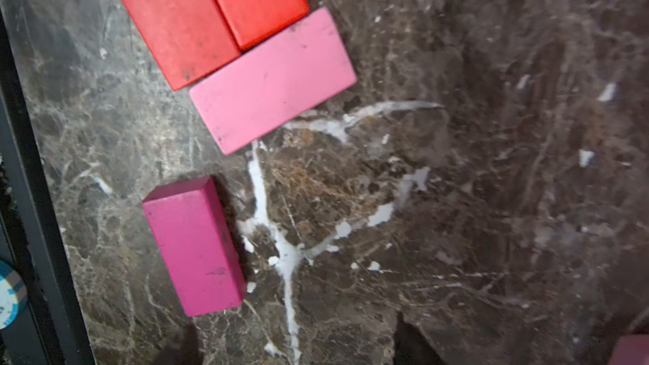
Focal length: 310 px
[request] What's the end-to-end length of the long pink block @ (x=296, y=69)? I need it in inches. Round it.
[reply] 2 inches
